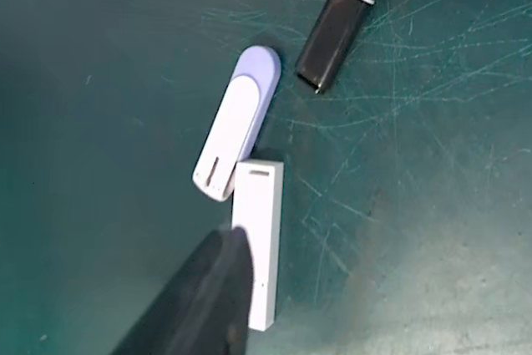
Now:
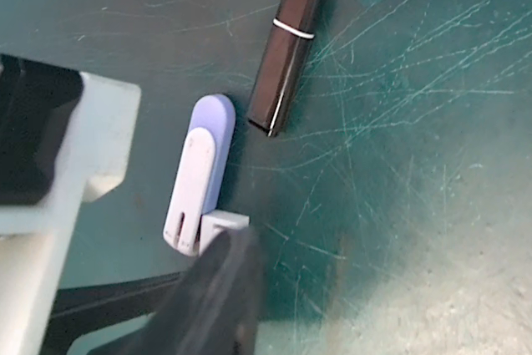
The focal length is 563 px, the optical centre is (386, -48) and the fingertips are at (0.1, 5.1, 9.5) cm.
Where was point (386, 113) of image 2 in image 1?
[438, 87]
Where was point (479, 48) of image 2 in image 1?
out of view
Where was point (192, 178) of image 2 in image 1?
[230, 124]
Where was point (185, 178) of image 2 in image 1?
[223, 123]
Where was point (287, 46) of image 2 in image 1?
[347, 8]
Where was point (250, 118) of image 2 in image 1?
[299, 72]
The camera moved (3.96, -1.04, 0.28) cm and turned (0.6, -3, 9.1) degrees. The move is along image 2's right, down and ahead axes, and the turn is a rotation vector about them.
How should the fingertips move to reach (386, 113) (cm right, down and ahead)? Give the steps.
Same point in image 1: (438, 87)
Lens distortion: small
Without the rotation = (438, 87) rotated by (-0.6, 3, -9.1) degrees = (489, 82)
Parallax in x = 489 - 386 = 103 px
Pixels from centre = 489 - 386 = 103 px
Depth = (focal length * move right - pixels from centre * move ahead) / parallax = (563 * 3.96 - 103 * 0.28) / 103 = (2229.48 - 28.84) / 103 = 2200.64 / 103 = 21.4 cm
Right of the camera ~ 0.0 cm
Down from the camera ~ 5.7 cm
Offset = (right, down, depth) - fingertips = (0.0, 5.7, 21.4) - (0.1, 5.1, 9.5) = (-0.1, 0.6, 11.9) cm
Would closing now pinch that exact spot? no
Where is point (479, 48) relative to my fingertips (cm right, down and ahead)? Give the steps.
Same point in image 1: out of view, so can't triangulate
Depth by eye ~ 20.3 cm
Right of the camera ~ 3.4 cm
Down from the camera ~ 3.2 cm
Offset = (right, down, depth) - fingertips = (3.4, 3.2, 20.3) - (0.1, 5.1, 9.5) = (3.3, -1.9, 10.8) cm
Would closing now pinch that exact spot? no
